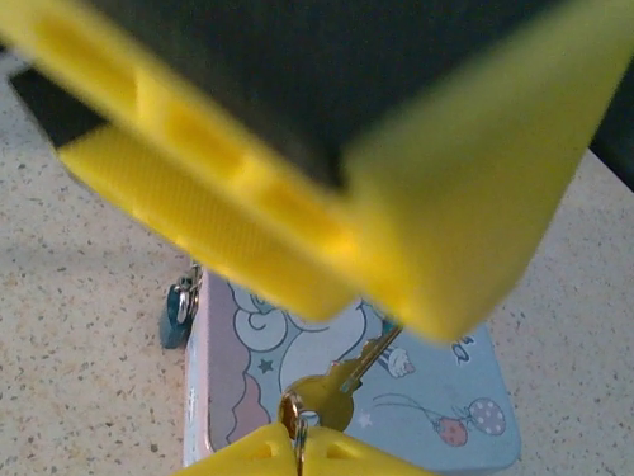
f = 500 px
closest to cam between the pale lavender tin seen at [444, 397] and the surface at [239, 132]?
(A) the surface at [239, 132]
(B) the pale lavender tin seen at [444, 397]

(A) the surface at [239, 132]

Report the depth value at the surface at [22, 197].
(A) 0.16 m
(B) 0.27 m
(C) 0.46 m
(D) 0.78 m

(B) 0.27 m

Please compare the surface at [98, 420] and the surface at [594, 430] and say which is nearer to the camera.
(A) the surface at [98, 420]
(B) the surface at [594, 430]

(A) the surface at [98, 420]

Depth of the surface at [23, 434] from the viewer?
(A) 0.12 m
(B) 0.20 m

(B) 0.20 m

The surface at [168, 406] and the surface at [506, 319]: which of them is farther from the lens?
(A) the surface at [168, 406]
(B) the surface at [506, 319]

(B) the surface at [506, 319]

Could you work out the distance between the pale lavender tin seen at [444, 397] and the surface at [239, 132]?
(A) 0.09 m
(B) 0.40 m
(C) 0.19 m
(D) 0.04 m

(C) 0.19 m

